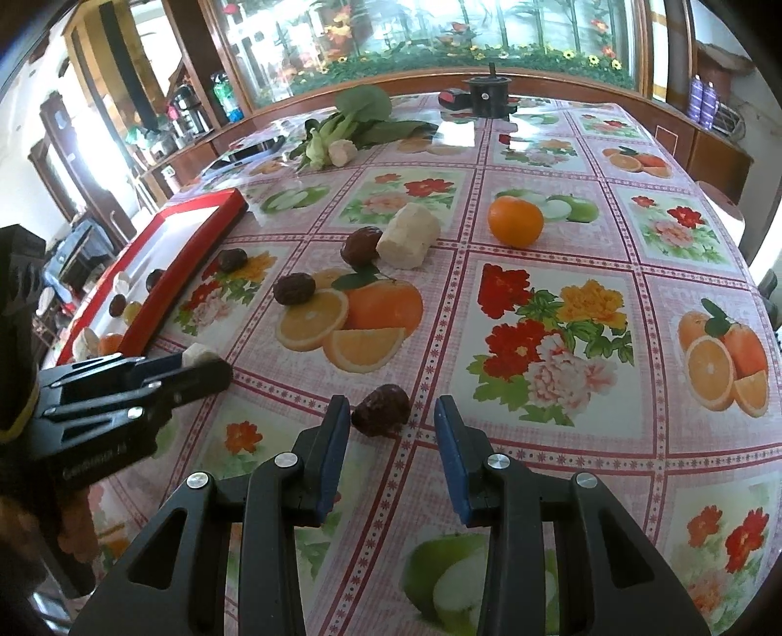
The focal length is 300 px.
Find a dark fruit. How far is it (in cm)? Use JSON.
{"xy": [384, 411], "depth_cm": 11.7}
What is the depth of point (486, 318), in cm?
15.2
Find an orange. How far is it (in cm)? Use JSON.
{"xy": [514, 219], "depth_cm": 15.8}
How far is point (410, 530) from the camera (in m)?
0.10
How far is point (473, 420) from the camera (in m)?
0.12
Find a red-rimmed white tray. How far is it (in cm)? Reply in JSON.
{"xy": [183, 233], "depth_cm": 31.0}
